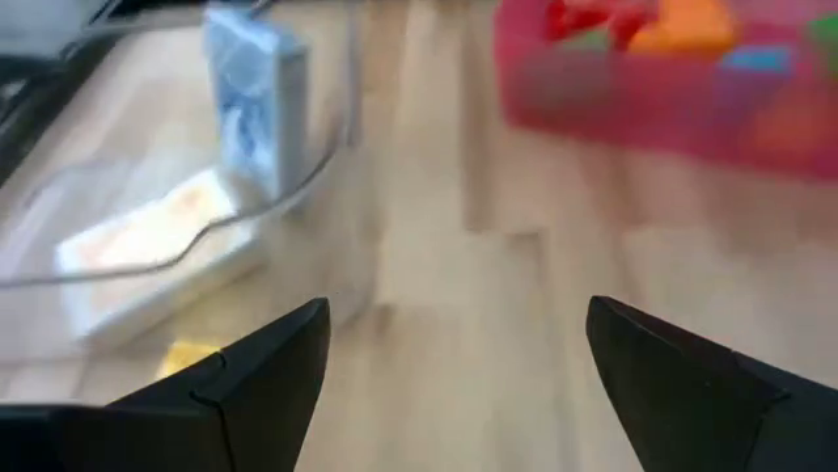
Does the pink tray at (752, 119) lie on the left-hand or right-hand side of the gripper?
Right
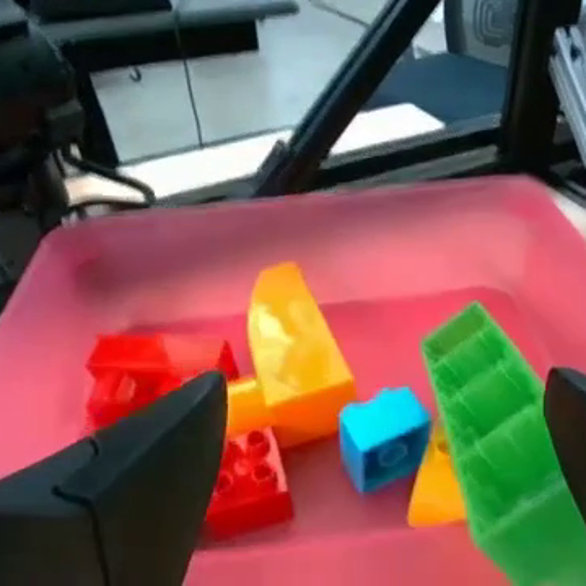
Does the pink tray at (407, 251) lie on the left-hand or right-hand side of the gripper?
Right
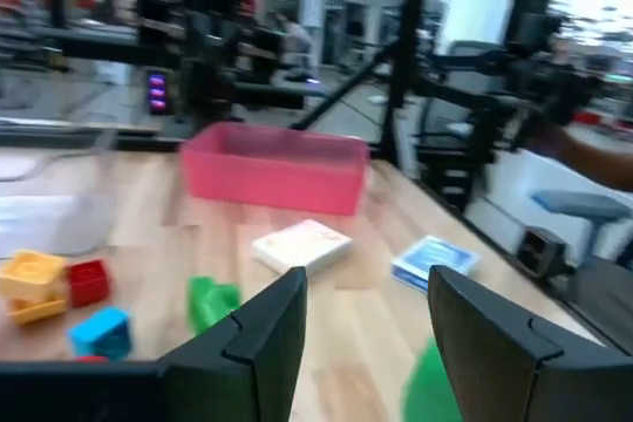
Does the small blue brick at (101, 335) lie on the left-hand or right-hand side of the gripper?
Left
